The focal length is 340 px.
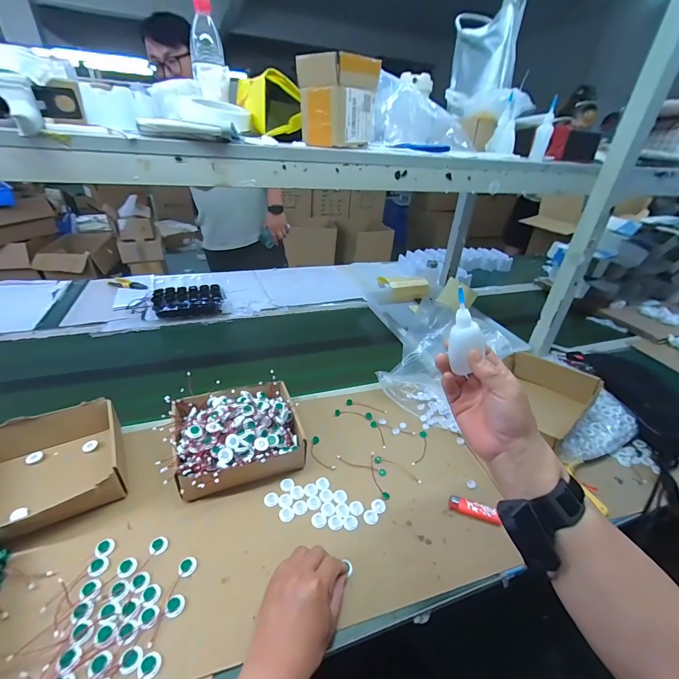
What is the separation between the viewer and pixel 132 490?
1.804ft

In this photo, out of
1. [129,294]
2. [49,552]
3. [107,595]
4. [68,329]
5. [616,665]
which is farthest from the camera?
[129,294]

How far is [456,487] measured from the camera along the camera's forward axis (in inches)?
23.60

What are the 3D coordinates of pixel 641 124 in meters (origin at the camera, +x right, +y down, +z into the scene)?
(0.580, -0.413, 0.648)

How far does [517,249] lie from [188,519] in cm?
267.8

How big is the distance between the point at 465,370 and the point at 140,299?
41.94 inches

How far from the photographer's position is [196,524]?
1.667 feet

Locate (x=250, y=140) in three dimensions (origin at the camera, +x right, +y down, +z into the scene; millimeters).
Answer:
(-137, -306, 519)

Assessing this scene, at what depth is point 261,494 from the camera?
560 mm

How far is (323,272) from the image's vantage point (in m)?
1.486

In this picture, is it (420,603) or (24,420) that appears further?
(24,420)

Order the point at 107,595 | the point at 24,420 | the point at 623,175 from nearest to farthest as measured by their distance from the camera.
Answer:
1. the point at 107,595
2. the point at 24,420
3. the point at 623,175

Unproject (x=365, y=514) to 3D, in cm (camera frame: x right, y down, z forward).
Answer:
(4.2, 28.3, 54.5)

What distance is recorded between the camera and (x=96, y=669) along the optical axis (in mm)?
370

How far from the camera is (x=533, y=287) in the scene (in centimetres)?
132.3

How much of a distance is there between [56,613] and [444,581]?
19.15 inches

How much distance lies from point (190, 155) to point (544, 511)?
2.074 ft

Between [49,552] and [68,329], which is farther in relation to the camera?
[68,329]

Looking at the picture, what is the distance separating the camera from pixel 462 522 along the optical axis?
1.791 ft

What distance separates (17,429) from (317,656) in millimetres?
577

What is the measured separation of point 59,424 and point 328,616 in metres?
0.543

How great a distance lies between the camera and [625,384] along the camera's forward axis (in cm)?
84.2

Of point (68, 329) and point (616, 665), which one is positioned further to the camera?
point (68, 329)
